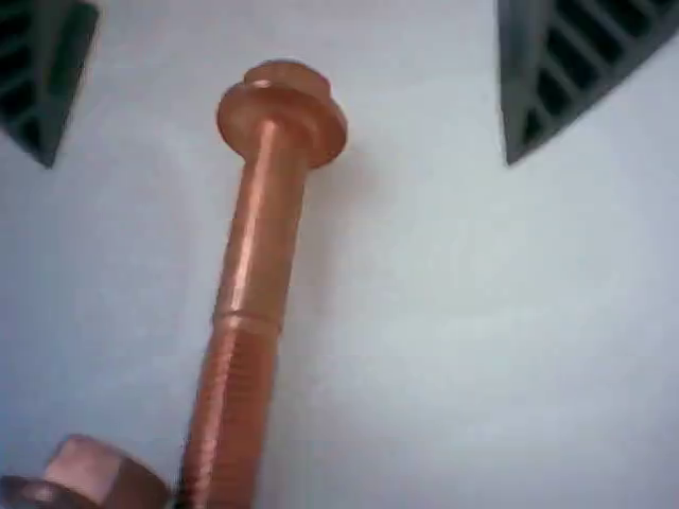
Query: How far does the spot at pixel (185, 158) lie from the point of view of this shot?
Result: About 149 mm
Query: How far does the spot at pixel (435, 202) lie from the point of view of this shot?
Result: About 157 mm
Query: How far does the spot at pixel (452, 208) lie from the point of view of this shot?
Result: About 159 mm
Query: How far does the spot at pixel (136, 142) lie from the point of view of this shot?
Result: About 146 mm
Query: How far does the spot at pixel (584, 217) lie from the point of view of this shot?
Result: About 160 mm
